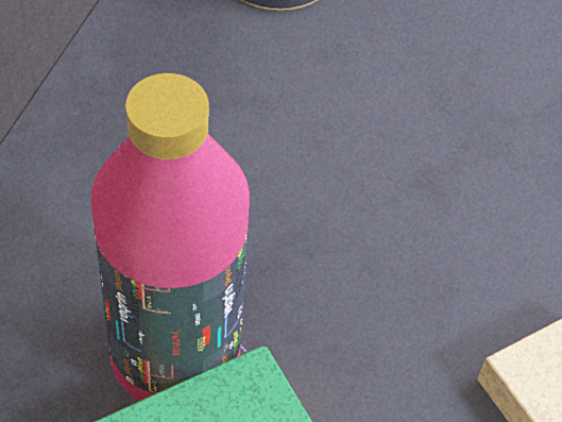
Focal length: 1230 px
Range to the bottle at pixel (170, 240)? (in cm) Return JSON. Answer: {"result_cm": 47.1}
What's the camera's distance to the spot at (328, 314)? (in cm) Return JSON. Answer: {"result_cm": 61.8}
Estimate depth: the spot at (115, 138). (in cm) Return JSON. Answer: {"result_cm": 67.4}
